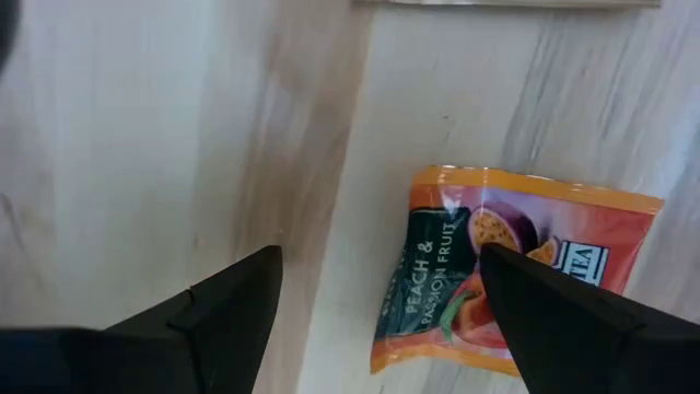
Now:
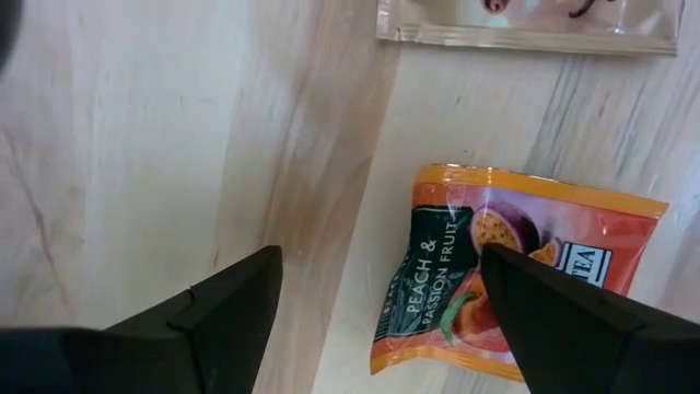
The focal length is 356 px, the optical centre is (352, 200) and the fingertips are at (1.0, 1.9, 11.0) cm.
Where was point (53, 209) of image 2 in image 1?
[21, 196]
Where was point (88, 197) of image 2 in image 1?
[57, 182]
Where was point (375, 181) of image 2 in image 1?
[355, 151]
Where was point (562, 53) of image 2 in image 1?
[544, 7]
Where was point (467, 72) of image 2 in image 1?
[445, 32]
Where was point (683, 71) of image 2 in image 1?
[669, 19]
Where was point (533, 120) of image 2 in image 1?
[515, 84]
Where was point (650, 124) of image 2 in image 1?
[635, 79]
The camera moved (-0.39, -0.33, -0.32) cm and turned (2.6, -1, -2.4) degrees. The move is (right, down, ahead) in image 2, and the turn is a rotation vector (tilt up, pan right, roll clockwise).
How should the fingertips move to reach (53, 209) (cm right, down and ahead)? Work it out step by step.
In image 1: (21, 196)
Lens distortion: small
Without the rotation = (21, 196) rotated by (-2.6, 1, 2.4) degrees = (33, 199)
Parallax in x = 33 - 53 = -20 px
Pixels from centre = 33 - 352 = -319 px
Depth = (focal length × move right - pixels from centre × move ahead) / parallax = (356 × (-0.39) - (-319) × (-0.32)) / (-20) = (-138.84 - 102.08) / (-20) = -240.92 / (-20) = 12.0 cm
Right of the camera = (x - centre x) × depth / focal length = (53 - 352) × 12.0 / 356 = -10.1 cm
Down from the camera = (y - centre y) × depth / focal length = (209 - 200) × 12.0 / 356 = 0.3 cm
From the fingertips = (right, down, depth) - fingertips = (-10.1, 0.3, 12.0) - (1.0, 1.9, 11.0) = (-11.1, -1.6, 1.0) cm
Would the fingertips close on that exact spot? no
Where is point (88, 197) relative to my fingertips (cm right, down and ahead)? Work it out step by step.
In image 1: (57, 182)
Lens distortion: small
Without the rotation = (57, 182) rotated by (-2.6, 1, 2.4) degrees = (69, 186)
Parallax in x = 69 - 88 = -19 px
Pixels from centre = 69 - 352 = -283 px
Depth = (focal length × move right - pixels from centre × move ahead) / parallax = (356 × (-0.39) - (-283) × (-0.32)) / (-19) = (-138.84 - 90.56) / (-19) = -229.4 / (-19) = 12.1 cm
Right of the camera = (x - centre x) × depth / focal length = (88 - 352) × 12.1 / 356 = -9.0 cm
Down from the camera = (y - centre y) × depth / focal length = (197 - 200) × 12.1 / 356 = -0.1 cm
From the fingertips = (right, down, depth) - fingertips = (-9.0, -0.1, 12.1) - (1.0, 1.9, 11.0) = (-10.0, -2.0, 1.1) cm
Would the fingertips close on that exact spot? no
